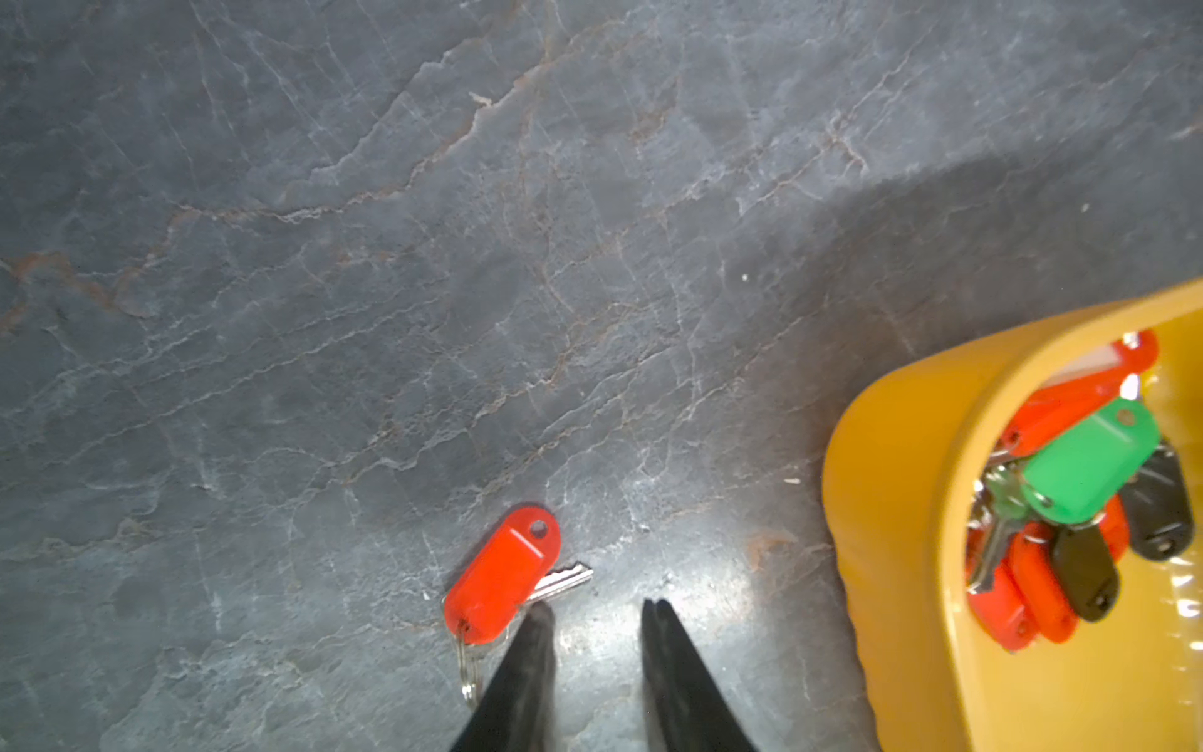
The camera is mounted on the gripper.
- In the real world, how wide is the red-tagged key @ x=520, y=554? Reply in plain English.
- It measures about 2 centimetres.
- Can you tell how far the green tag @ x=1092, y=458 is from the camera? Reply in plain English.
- Somewhere near 14 centimetres.
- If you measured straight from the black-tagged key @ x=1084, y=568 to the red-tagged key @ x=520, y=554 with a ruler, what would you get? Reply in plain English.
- Approximately 20 centimetres.
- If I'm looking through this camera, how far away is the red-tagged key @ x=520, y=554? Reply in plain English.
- 15 centimetres, roughly.
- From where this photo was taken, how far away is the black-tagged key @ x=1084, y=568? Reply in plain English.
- 15 centimetres.
